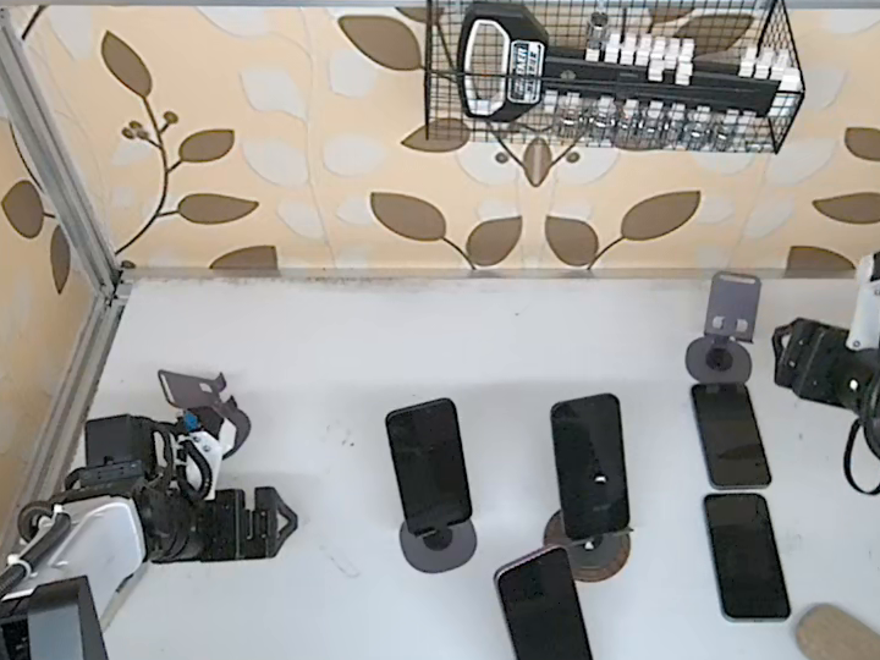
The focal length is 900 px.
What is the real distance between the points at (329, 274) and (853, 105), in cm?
69.9
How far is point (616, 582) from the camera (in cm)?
95.3
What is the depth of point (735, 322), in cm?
108.8
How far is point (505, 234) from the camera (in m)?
1.211
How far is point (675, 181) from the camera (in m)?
1.148
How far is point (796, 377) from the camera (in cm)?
79.8
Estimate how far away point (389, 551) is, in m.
0.970
